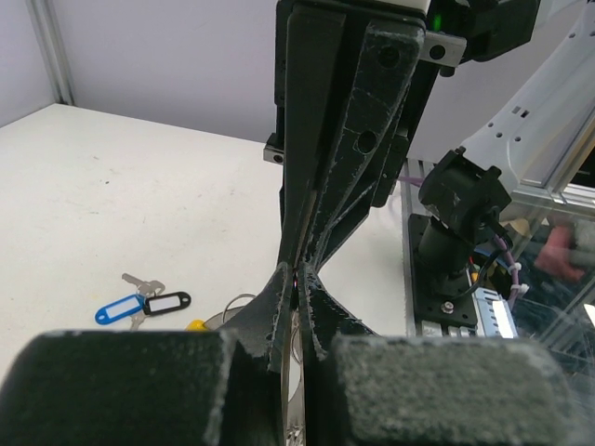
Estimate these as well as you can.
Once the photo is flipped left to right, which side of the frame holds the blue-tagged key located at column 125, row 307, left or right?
right

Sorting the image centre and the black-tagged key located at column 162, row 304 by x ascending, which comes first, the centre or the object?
the object

